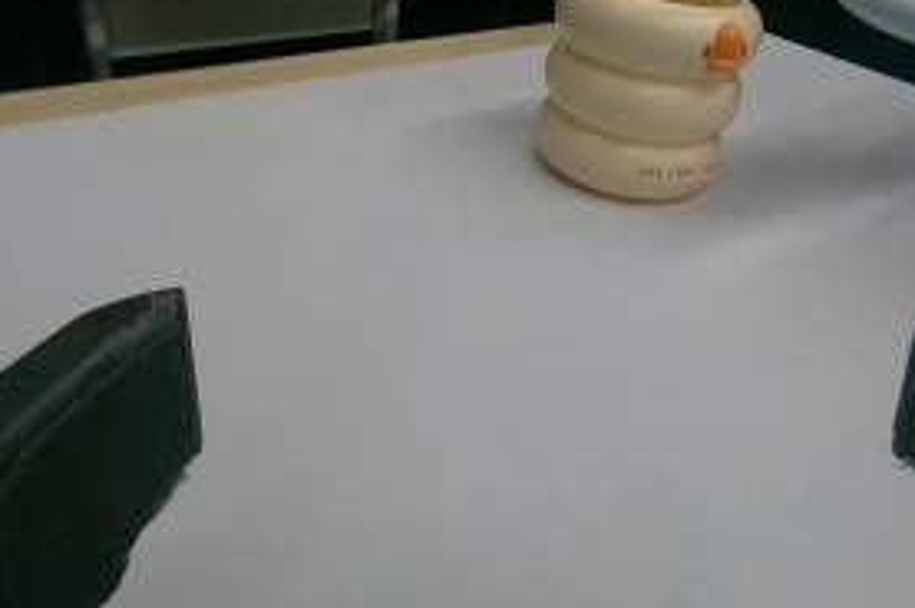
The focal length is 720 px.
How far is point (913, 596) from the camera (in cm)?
19.6
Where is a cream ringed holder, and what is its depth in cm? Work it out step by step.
Location: (665, 24)
Opposite edges: (556, 0), (756, 44)
Apparent size = sqrt((756 - 556)^2 + (44 - 0)^2) = 205 px
Real size ≈ 9.6 cm
Distance from the camera = focal length * real size / apparent size = 720 * 9.6 / 205 = 33.7 cm
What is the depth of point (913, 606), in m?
0.193
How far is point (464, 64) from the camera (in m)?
0.526
